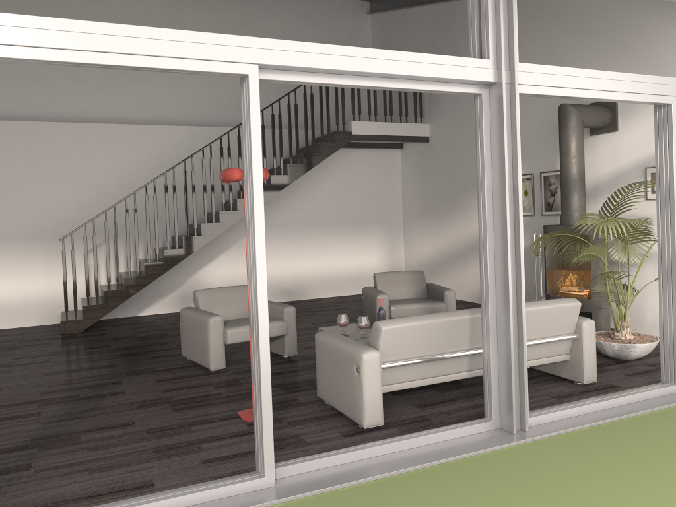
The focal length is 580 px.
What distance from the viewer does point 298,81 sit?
3.19 meters

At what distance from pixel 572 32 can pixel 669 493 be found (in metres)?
5.90

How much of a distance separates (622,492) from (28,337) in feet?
23.9

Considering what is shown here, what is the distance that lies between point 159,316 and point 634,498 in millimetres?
7499

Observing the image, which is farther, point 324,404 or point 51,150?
point 51,150

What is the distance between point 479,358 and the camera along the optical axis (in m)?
4.32

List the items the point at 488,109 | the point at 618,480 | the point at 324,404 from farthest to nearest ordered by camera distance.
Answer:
the point at 324,404, the point at 488,109, the point at 618,480

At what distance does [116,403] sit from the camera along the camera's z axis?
15.3 ft

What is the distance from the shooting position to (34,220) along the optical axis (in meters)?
8.59

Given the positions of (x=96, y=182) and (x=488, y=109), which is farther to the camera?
(x=96, y=182)

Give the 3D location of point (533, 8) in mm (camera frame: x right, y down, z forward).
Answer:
(2610, -2979, 7828)

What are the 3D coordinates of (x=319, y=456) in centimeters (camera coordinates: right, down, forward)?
(-11, 127, 329)

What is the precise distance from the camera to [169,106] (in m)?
10.3

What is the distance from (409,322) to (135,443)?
196 cm

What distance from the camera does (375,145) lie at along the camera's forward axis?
10786 millimetres

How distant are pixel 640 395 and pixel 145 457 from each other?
134 inches

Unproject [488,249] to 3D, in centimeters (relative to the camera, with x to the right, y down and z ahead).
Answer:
(96, 12, 372)

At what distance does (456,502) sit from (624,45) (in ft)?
18.7

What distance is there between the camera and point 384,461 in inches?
131

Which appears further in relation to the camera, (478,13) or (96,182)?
(96,182)

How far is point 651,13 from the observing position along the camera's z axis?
625 centimetres

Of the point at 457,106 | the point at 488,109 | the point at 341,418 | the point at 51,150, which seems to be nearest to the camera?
the point at 488,109

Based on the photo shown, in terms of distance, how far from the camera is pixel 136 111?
33.2ft
